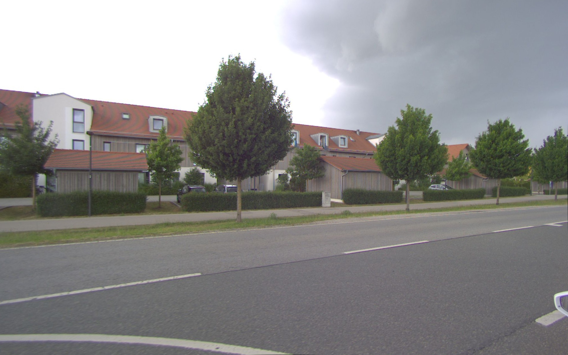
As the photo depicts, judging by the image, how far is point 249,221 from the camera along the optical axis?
1241cm

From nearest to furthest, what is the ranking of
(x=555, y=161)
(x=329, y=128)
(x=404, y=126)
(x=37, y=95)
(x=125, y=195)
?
(x=125, y=195), (x=404, y=126), (x=37, y=95), (x=555, y=161), (x=329, y=128)

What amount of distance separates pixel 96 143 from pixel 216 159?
2304cm

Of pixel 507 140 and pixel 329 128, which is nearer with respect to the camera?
pixel 507 140

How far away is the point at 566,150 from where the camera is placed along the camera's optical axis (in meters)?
30.4

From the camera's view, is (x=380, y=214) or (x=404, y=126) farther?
(x=404, y=126)

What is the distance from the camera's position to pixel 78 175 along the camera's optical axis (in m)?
16.7

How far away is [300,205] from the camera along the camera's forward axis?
69.6 feet

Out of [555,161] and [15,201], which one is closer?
[15,201]

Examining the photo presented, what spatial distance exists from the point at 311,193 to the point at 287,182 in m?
14.7

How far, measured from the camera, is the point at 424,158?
712 inches

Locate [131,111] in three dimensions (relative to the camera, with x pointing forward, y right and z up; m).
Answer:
(33.40, -17.74, 7.54)

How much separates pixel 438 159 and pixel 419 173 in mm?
1436

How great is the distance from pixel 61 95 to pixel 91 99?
529cm

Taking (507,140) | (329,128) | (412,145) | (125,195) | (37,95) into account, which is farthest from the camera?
(329,128)

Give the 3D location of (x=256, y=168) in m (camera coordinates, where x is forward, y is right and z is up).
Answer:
(12.95, -1.31, 0.48)

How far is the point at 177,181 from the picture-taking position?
30541 millimetres

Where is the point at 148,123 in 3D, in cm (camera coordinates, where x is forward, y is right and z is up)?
(3141, -1482, 583)

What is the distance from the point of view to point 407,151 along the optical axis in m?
18.5

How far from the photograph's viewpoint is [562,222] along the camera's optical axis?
10.8m

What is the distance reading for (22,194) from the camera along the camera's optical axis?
24.1 meters

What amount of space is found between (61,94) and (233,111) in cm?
2586

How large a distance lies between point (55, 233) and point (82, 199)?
6593 millimetres
